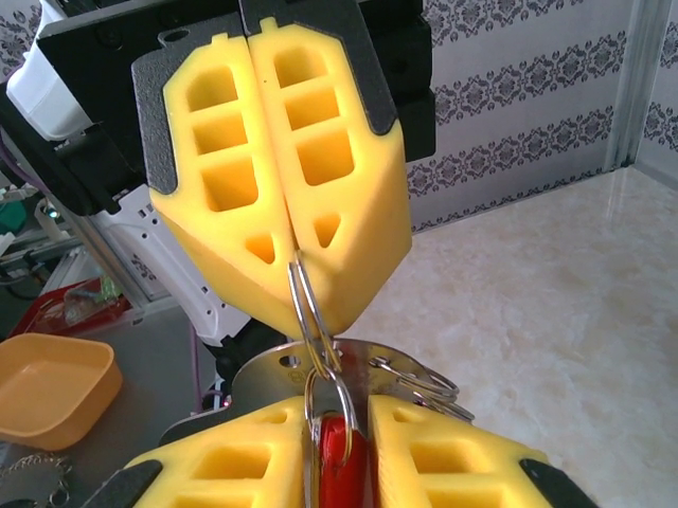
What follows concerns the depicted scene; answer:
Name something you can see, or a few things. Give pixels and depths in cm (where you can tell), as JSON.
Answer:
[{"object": "red key", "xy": [337, 457], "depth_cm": 7.7}, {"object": "keyring", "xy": [338, 385]}]

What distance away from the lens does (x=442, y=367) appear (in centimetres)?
56.4

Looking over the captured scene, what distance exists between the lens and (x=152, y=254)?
1.424 ft

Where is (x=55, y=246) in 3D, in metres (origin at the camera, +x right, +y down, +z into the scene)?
(-0.762, -0.033, 1.109)

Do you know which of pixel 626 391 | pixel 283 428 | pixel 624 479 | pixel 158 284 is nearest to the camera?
pixel 283 428

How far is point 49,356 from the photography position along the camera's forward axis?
71.6 centimetres

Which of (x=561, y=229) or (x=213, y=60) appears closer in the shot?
(x=213, y=60)

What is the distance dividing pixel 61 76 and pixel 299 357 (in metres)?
0.095

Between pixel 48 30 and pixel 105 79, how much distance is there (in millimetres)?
15

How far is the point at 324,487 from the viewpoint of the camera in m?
0.077

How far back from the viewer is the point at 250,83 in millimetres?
86

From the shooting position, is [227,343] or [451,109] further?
[451,109]

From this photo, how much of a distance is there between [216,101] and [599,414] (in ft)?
1.770

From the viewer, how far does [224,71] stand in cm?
8.9

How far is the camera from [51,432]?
55.2cm

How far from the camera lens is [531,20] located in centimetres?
67.6

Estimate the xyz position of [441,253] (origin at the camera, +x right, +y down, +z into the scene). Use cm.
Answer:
(18.2, -0.9, 74.3)

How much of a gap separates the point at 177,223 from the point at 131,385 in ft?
2.315
